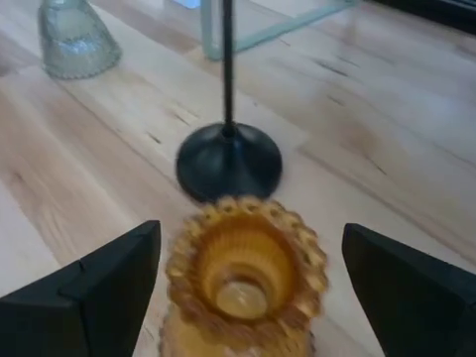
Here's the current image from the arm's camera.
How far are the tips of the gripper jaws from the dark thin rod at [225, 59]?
About 3.2 inches
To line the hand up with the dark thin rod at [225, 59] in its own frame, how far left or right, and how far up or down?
0.4 inches left, 2.2 inches up
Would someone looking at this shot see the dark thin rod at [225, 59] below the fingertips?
No
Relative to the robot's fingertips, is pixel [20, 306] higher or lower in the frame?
Lower
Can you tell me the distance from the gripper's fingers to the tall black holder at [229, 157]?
About 3.4 inches
